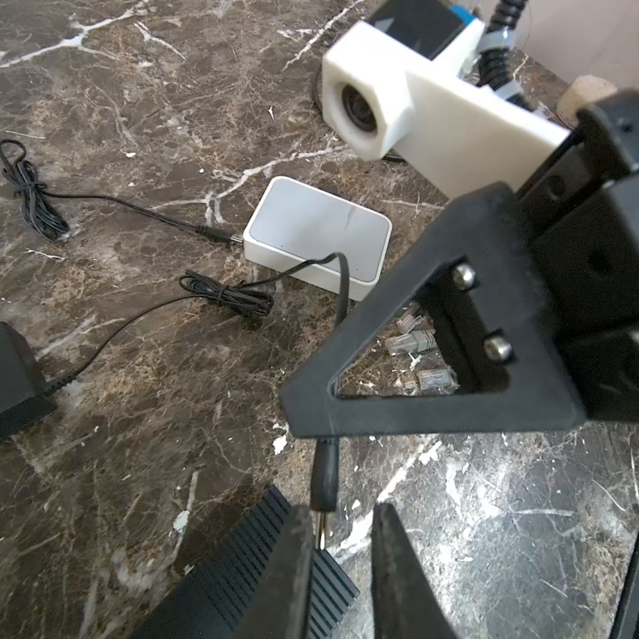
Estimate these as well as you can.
Question: With image rows numbered from the top starting at zero, is the row number of the switch near 234,574 smaller than that of the plug near 325,469?
Answer: no

Question: Taking the gripper as zero, is the switch near 234,574's sideways error toward the camera's right or left?
Answer: left

